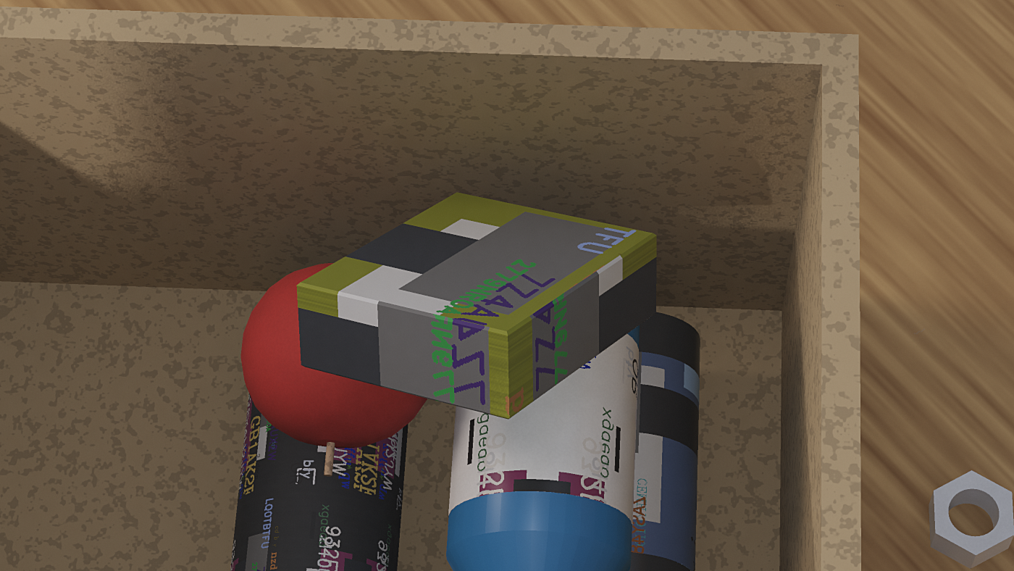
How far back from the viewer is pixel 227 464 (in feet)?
2.87

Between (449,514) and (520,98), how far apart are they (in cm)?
12.9

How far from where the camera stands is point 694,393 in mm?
846

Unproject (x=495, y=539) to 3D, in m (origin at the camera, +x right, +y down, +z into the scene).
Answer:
(-0.004, 0.075, 0.763)

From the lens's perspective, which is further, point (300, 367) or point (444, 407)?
point (444, 407)

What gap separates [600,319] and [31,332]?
24.6 centimetres

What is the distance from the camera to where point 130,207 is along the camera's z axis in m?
0.85

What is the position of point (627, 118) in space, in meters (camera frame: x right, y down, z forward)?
(0.036, -0.050, 0.777)

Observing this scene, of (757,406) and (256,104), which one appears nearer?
(256,104)

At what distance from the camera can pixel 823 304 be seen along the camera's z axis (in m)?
0.71

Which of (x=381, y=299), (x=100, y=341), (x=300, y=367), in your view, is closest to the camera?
(x=381, y=299)

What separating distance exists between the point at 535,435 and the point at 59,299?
0.701ft

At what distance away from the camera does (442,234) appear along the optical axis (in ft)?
2.51

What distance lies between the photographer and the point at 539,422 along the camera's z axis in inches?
30.47

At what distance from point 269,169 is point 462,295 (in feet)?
0.40

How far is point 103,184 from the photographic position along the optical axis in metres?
0.83

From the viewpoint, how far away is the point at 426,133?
0.79 m
